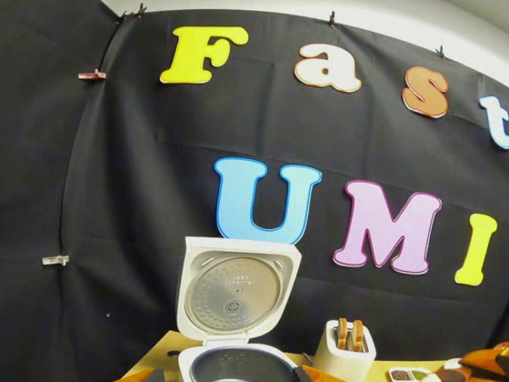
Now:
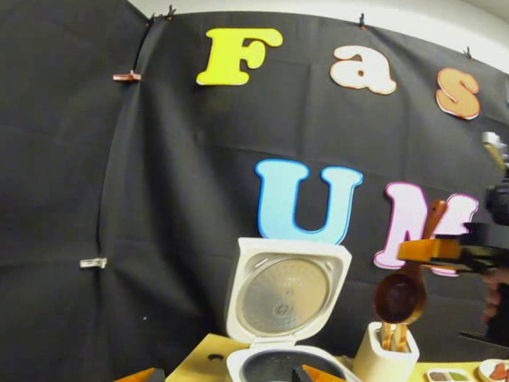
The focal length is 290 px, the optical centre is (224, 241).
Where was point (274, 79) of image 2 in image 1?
[237, 77]
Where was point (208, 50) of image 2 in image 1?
[174, 48]
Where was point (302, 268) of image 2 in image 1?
[250, 267]
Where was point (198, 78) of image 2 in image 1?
[162, 76]
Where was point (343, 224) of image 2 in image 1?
[301, 222]
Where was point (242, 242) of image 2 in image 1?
[189, 240]
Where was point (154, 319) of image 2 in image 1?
[116, 316]
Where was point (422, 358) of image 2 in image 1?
[379, 357]
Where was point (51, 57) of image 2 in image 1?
[17, 58]
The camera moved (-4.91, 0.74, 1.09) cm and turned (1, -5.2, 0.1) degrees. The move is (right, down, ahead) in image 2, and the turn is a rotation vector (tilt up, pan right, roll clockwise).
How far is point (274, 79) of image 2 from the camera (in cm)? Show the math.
Match in image 1: (237, 77)
Lens distortion: too large to triangulate
Depth ≈ 83.8 cm
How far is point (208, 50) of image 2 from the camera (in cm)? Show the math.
Match in image 1: (174, 48)
Lens distortion: too large to triangulate
Depth ≈ 85.7 cm
